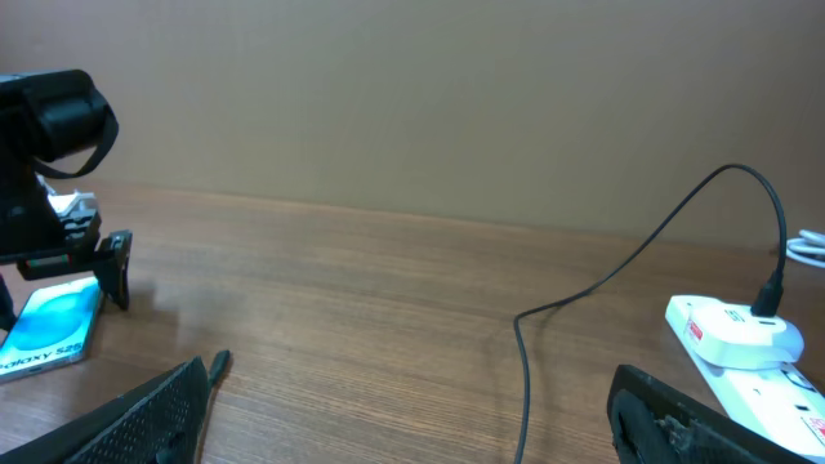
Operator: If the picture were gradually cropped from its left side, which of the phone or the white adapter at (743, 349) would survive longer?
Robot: the white adapter
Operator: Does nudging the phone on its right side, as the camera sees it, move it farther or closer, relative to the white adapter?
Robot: farther
